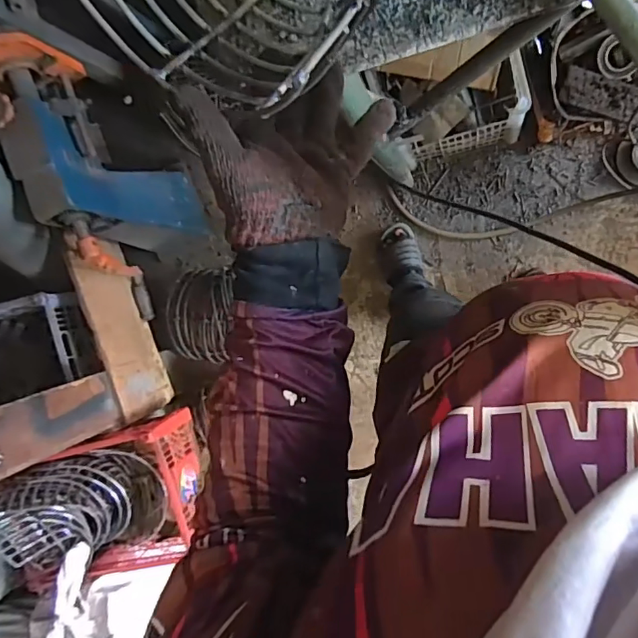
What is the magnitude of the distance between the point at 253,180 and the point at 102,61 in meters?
1.146

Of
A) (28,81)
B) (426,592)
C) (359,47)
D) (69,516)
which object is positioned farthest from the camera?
(69,516)

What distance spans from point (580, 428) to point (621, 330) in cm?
7.0

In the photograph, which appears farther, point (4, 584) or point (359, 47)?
point (4, 584)

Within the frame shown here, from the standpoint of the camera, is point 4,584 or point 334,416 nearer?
point 334,416

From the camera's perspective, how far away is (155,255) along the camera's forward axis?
145.9 centimetres

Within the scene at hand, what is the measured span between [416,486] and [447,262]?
1.075 m

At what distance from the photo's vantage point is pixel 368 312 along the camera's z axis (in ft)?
4.368

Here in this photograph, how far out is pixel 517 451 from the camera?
25.1 cm

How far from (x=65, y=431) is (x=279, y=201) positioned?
0.961 metres

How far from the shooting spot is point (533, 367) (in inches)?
10.72

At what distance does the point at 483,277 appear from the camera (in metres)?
1.229

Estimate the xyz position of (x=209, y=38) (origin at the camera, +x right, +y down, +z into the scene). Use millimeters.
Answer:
(-83, -222, 403)

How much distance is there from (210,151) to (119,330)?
104.0cm

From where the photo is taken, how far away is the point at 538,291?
0.335 m

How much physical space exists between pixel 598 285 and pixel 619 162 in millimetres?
973

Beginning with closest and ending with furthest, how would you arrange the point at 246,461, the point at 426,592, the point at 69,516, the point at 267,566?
the point at 426,592, the point at 267,566, the point at 246,461, the point at 69,516

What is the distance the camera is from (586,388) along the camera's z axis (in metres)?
0.256

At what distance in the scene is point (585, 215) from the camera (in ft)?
3.724

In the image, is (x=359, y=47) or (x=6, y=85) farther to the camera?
(x=6, y=85)

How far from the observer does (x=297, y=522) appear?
333mm

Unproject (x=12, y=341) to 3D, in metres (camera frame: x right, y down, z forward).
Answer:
(-0.762, 0.048, 1.448)

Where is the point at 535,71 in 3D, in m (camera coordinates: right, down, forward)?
(0.495, -0.569, 1.053)
